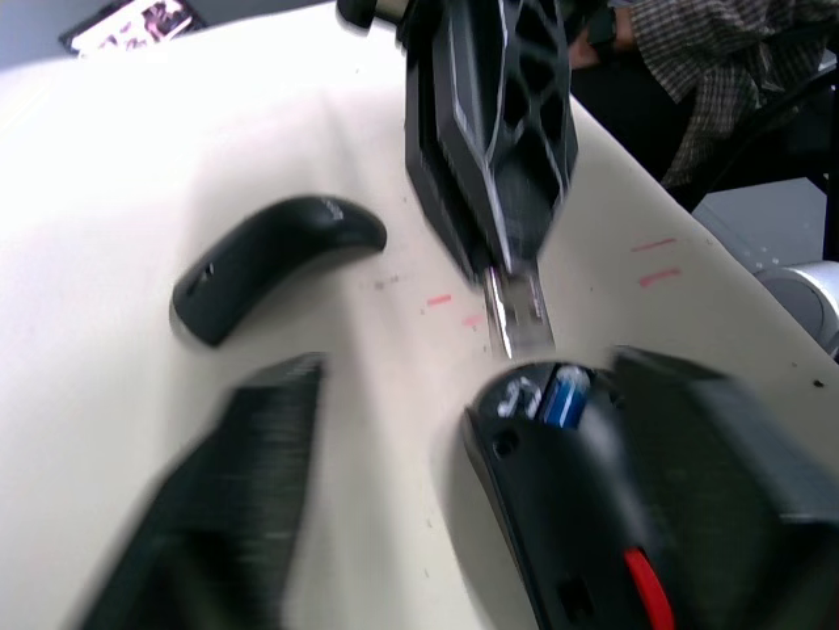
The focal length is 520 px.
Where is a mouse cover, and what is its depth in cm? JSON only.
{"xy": [268, 255], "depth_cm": 25.3}
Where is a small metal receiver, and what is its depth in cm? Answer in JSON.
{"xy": [514, 307], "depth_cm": 9.6}
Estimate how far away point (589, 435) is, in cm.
16.4
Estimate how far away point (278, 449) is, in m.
0.066
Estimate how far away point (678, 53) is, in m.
0.742
